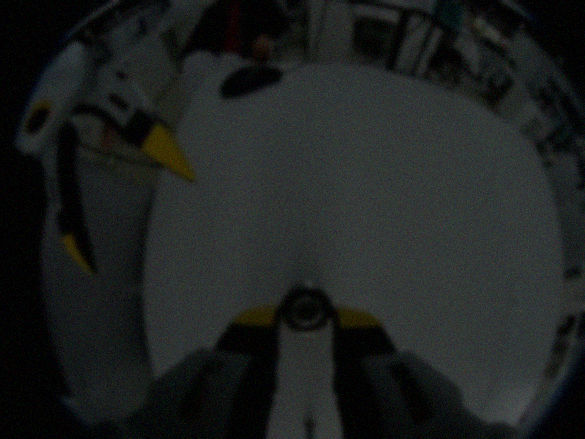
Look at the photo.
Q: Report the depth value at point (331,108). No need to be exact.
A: Looks like 25 cm.
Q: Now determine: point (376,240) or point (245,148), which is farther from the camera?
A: Point (245,148) is further.
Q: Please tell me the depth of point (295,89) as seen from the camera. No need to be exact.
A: Approximately 26 cm.
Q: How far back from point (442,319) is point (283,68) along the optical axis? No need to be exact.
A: It's 12 cm farther away.
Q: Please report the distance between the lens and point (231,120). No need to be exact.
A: Maybe 25 cm.
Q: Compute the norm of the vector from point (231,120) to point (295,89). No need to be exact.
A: Estimated: 12 cm.
